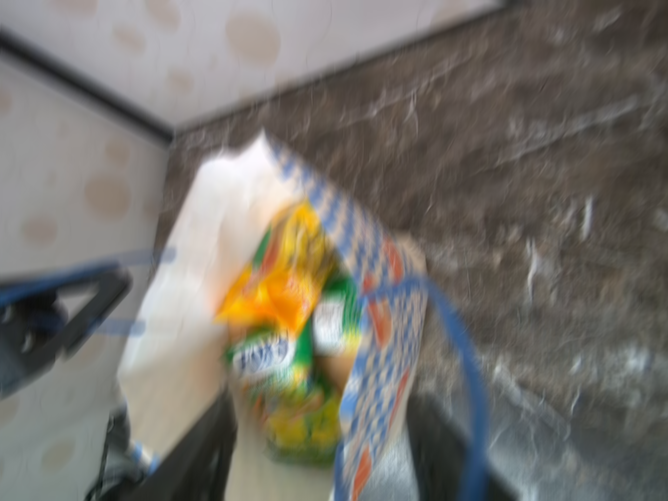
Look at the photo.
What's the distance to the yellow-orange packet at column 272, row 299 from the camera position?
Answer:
around 25.6 cm
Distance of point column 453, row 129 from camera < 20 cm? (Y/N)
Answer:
N
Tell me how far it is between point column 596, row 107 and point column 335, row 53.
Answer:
around 42.0 cm
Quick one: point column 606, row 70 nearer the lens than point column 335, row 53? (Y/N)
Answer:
Y
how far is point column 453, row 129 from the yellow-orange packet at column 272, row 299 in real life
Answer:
around 35.3 cm
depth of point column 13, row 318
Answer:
around 17.7 cm
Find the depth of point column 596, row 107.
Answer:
around 34.8 cm
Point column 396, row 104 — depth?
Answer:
around 47.1 cm
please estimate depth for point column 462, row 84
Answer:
around 42.6 cm
